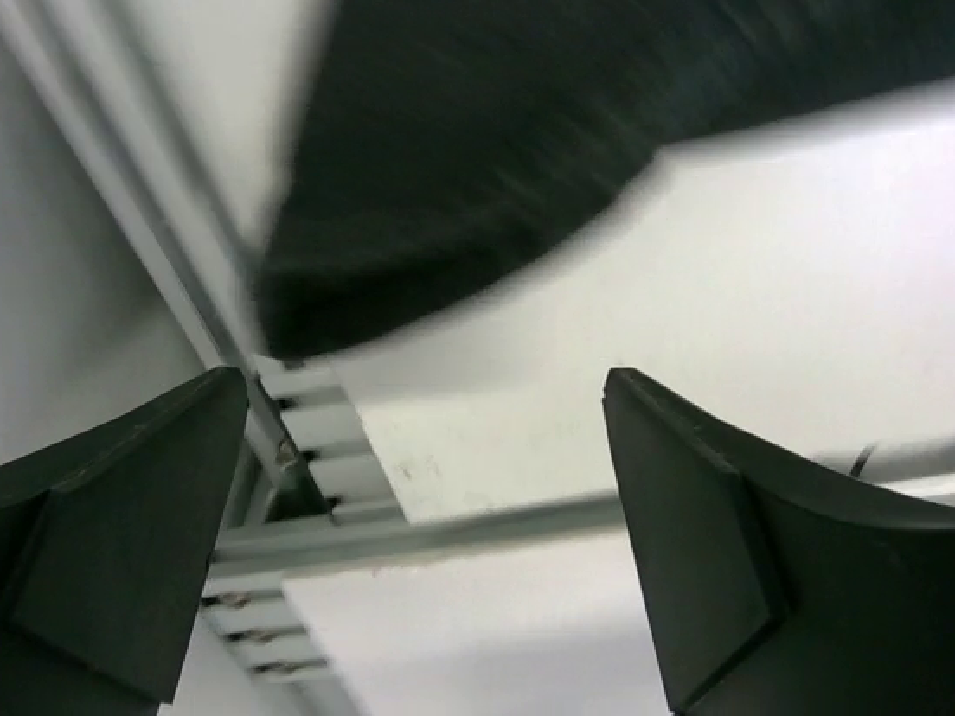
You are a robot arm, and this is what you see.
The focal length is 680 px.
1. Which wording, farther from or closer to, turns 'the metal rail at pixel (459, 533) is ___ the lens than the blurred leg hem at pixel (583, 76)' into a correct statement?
Farther from.
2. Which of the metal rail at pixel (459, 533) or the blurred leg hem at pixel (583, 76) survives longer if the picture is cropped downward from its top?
The metal rail.
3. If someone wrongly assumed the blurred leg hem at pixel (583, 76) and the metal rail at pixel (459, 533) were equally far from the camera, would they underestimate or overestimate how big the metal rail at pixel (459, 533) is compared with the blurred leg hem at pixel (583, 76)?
Underestimate.
